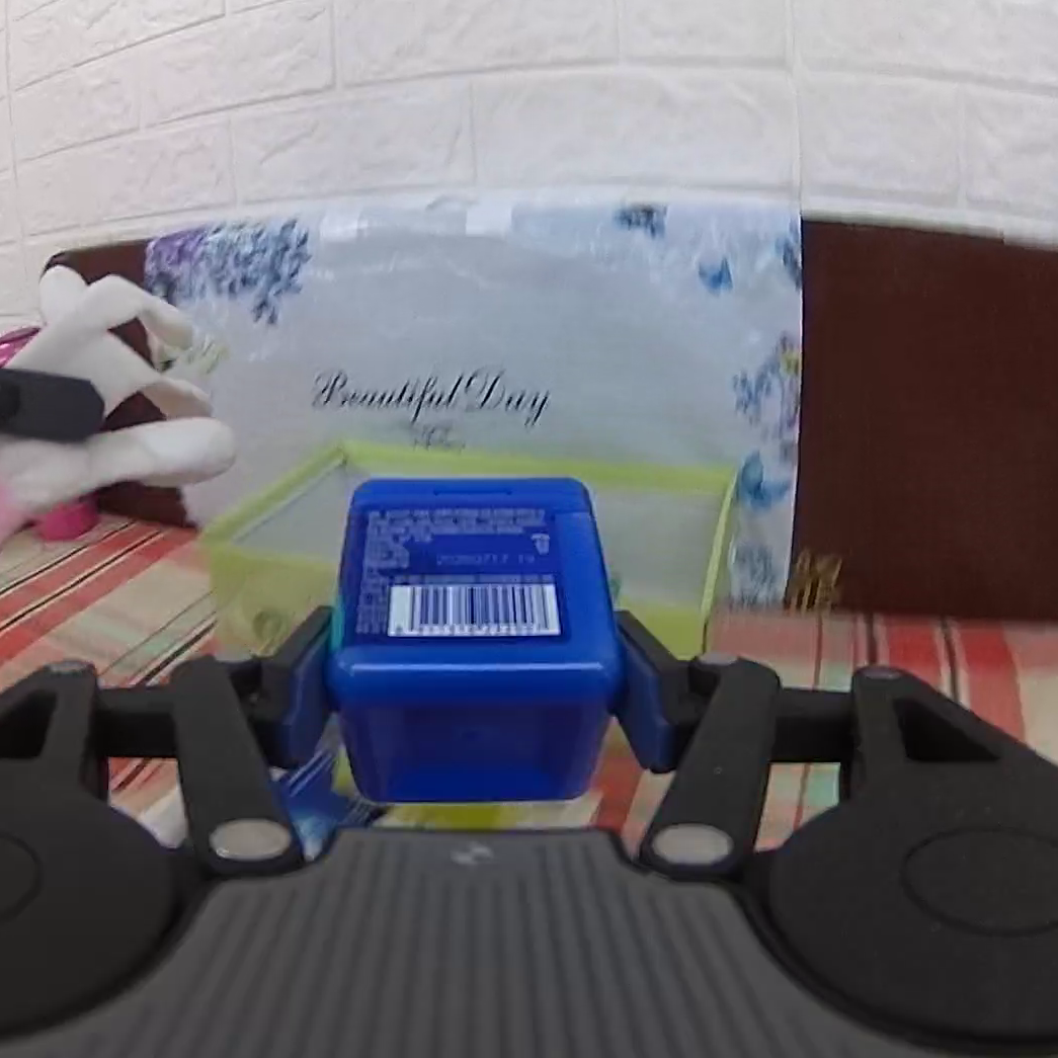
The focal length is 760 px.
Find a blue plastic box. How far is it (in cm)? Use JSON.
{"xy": [476, 664], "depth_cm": 11.3}
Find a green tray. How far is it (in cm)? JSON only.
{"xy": [661, 518], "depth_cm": 45.3}
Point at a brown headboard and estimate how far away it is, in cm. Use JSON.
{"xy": [960, 391], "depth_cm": 36.2}
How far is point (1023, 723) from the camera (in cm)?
29.4
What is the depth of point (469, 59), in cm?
43.2
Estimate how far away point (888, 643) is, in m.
0.382
